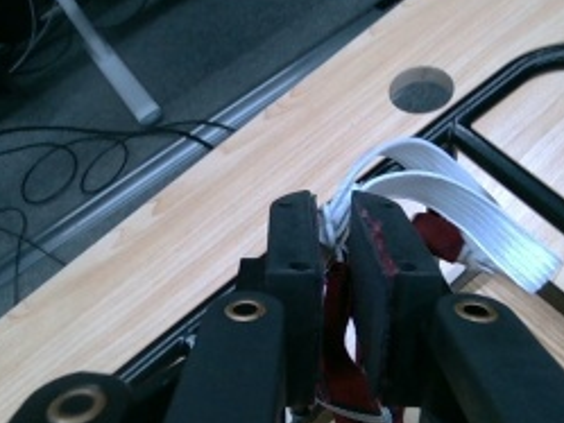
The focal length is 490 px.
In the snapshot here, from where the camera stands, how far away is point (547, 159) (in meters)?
0.33

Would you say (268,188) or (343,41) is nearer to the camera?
(268,188)

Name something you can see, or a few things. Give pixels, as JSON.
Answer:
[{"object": "red cloth", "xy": [349, 385]}]

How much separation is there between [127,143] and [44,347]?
3.387ft

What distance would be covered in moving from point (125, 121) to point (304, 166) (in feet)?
3.62

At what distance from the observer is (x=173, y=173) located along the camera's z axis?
122.6 centimetres

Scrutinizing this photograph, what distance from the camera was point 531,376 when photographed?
0.06 m

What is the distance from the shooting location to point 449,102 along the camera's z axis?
36.9 centimetres

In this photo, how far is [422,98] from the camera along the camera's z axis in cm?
38.1

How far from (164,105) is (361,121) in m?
1.07

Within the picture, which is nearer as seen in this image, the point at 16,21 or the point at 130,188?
the point at 130,188

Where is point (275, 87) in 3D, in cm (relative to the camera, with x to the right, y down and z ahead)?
(-1.8, -32.7, 128.7)

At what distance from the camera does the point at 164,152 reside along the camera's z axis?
1.27 m

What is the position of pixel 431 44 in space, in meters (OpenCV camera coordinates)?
(0.123, -0.138, 0.402)

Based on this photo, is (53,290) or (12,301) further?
(12,301)

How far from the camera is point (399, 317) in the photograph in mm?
77

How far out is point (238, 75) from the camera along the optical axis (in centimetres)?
133.9

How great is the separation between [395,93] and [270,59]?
1014 mm
